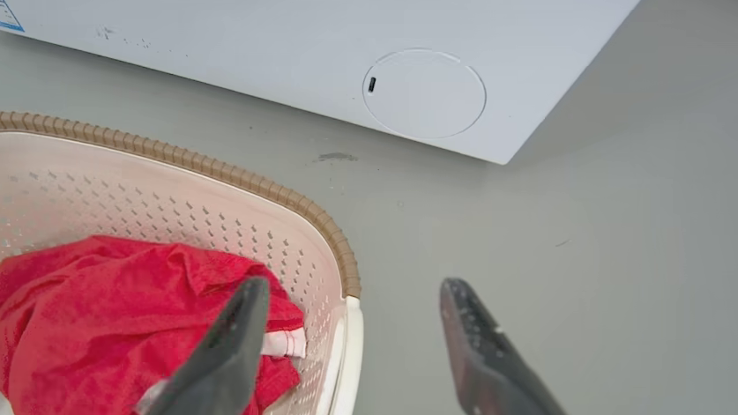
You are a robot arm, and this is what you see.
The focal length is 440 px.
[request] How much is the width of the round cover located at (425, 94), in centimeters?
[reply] 11.8 centimeters
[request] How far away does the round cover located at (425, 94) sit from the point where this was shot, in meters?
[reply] 0.411 meters
